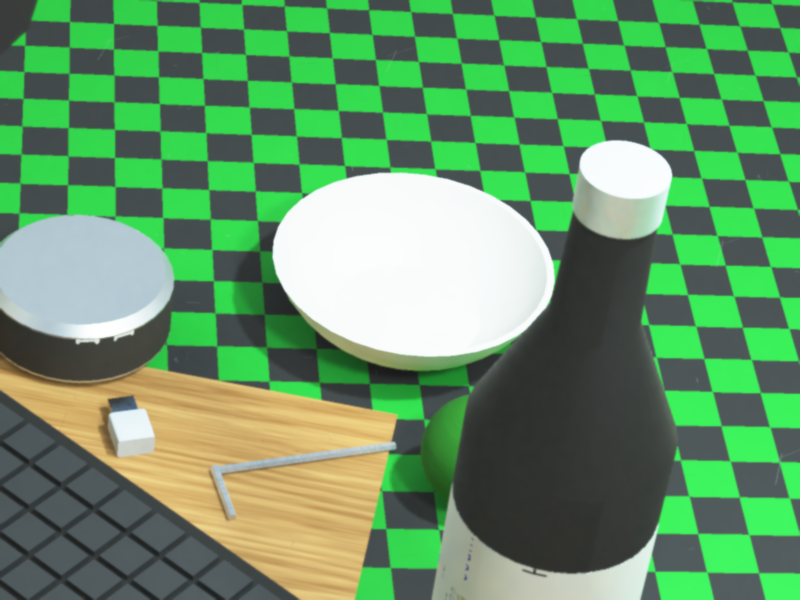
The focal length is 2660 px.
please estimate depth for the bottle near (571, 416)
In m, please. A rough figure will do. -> 0.90
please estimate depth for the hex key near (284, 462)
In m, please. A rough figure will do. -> 1.17
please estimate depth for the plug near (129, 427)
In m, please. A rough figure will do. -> 1.16
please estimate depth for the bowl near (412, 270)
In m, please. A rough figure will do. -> 1.28
